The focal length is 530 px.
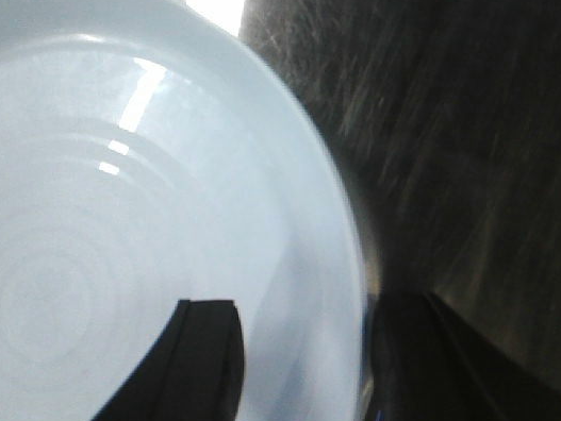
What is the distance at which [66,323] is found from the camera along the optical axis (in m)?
0.173

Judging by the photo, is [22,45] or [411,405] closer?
[411,405]

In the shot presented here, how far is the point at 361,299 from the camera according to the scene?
0.416 ft

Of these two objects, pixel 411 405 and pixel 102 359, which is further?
pixel 102 359

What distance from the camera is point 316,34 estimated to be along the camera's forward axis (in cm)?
17.4

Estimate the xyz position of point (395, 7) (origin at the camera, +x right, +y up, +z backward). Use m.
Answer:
(0.037, 0.066, -0.168)

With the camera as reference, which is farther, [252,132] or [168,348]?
[252,132]

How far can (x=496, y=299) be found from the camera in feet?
0.481

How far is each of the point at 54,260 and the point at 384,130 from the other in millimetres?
113

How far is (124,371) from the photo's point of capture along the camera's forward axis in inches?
6.47

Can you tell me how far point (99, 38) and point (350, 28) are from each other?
0.082 metres

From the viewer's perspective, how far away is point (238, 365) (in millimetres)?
101

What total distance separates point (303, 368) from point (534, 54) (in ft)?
0.369

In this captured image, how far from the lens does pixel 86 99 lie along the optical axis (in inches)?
6.93

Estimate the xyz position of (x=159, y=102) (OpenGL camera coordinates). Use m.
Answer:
(-0.039, 0.035, -0.170)

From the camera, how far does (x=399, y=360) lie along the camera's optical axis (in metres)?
0.089

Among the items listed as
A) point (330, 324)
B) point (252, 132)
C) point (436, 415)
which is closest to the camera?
point (436, 415)

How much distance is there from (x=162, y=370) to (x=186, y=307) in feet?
0.057

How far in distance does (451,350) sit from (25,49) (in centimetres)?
16.4

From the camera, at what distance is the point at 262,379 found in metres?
0.149

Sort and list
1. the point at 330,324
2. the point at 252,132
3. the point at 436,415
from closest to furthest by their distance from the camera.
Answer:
the point at 436,415 < the point at 330,324 < the point at 252,132

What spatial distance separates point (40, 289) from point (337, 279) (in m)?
0.100

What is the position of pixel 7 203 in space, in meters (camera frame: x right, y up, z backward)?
(-0.090, 0.002, -0.180)
